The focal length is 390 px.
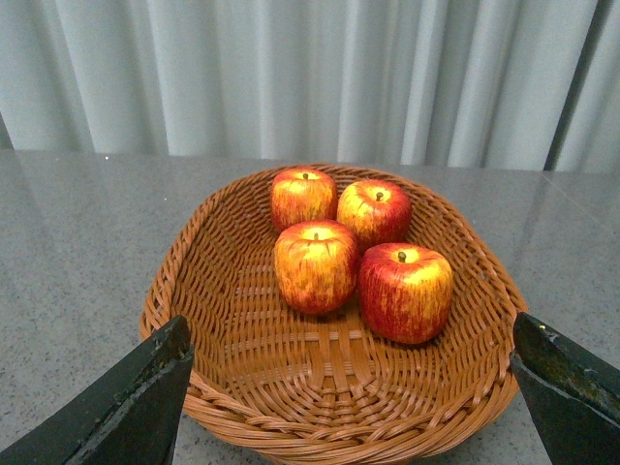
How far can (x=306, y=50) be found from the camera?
1.977 feet

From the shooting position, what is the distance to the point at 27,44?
0.610 metres

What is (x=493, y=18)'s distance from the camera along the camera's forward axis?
1.758ft

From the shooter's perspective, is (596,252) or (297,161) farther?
(297,161)

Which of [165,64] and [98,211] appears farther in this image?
[165,64]

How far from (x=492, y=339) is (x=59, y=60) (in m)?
0.751

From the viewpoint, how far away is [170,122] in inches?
25.55

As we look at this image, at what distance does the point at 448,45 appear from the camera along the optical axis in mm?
579

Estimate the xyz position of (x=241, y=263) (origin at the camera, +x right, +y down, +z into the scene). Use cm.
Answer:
(-6.3, 2.3, 36.2)

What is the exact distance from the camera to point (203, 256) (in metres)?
0.311

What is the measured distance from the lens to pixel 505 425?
0.765ft

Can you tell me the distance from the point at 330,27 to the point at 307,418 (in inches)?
21.57

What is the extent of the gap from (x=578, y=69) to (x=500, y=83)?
110 mm

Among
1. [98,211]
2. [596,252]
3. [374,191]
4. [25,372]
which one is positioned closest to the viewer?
[25,372]

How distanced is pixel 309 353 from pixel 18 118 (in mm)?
696

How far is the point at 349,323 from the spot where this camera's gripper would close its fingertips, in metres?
0.200

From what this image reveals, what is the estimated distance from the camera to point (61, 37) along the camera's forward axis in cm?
60.4

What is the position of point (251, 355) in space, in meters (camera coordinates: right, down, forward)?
(-0.040, 0.080, 0.266)

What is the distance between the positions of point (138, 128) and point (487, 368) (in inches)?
26.46

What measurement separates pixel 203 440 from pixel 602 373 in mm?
210

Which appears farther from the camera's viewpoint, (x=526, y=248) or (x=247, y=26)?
(x=247, y=26)

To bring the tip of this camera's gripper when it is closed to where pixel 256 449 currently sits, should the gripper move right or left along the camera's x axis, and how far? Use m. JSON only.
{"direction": "left", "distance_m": 0.031}

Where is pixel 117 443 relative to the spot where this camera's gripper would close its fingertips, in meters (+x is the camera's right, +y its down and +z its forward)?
(-0.042, 0.014, -0.036)

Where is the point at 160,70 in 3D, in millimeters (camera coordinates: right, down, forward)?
(-234, -264, 603)

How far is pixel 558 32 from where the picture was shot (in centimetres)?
53.8

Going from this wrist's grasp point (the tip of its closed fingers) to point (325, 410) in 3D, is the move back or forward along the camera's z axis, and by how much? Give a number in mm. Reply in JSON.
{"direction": "forward", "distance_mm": 128}

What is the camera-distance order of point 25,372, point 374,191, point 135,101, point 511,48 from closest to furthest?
point 25,372, point 374,191, point 511,48, point 135,101
